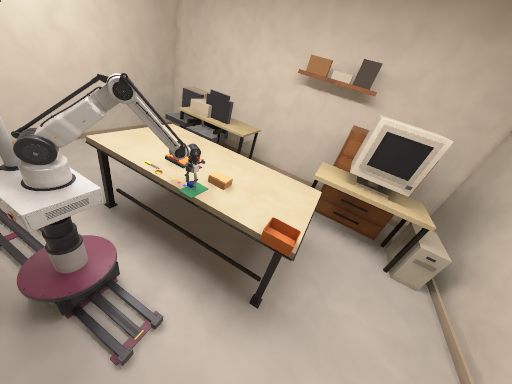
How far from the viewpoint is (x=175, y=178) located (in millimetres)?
1508

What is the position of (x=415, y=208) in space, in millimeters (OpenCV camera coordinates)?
(1739, 180, 2164)

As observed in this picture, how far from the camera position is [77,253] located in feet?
3.943

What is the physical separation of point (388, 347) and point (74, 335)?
224.4 cm

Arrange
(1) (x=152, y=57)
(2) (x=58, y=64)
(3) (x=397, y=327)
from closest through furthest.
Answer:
(3) (x=397, y=327) < (2) (x=58, y=64) < (1) (x=152, y=57)

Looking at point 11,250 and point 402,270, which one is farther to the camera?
point 402,270

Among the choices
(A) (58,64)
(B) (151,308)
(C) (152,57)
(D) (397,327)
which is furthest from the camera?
(C) (152,57)

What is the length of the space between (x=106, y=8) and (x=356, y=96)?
3.650 metres

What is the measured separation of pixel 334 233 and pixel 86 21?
4.282 meters

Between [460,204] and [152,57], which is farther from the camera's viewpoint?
[152,57]

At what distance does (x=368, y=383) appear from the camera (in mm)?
1374

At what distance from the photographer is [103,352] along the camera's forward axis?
1.164 meters

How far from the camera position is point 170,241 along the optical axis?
1.916m

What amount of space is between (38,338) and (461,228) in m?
3.902

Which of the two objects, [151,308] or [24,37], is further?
[24,37]

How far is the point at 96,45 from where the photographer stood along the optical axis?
2766mm

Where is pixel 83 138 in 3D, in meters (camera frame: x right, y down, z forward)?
(-2.652, -0.822, 3.052)

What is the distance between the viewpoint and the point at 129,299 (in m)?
1.388

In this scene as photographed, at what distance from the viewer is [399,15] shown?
7.789ft

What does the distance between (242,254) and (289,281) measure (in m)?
0.519

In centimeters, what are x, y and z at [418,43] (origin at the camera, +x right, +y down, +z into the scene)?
(196.0, -179.1, 239.5)

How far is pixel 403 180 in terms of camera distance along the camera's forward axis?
6.397 feet

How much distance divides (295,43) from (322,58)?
1.849ft
